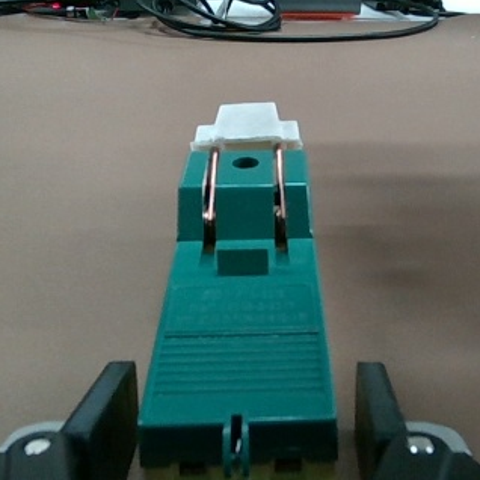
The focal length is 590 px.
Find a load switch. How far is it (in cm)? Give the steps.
Location: (240, 343)
Endpoints: (160, 313), (321, 303)
Size in pixels = √((321 − 160)² + (313 − 303)²) = 161 px
Physical size ≈ 4.3 cm
Depth = focal length × physical size ÷ size in pixels = 590 × 4.3 ÷ 161 = 15.8 cm
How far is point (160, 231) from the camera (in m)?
0.246
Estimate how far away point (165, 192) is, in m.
0.276
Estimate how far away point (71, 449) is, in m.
0.115
